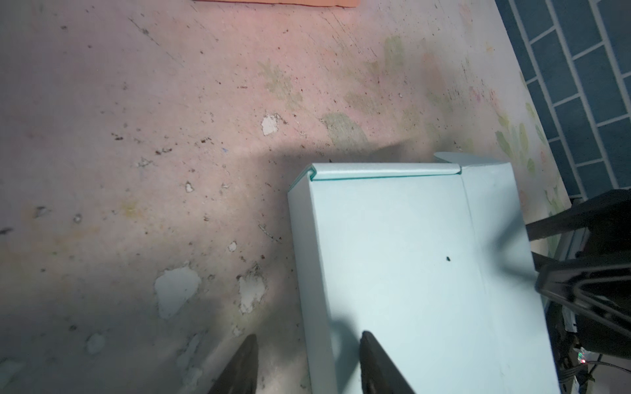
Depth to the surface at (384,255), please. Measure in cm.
11.3 cm.
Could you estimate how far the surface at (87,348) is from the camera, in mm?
88 mm.
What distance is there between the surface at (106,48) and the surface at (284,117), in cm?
9.2 cm.
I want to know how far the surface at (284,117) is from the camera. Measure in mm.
148 mm.
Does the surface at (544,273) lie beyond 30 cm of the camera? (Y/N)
N.
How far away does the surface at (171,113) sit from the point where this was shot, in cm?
11.6 cm.
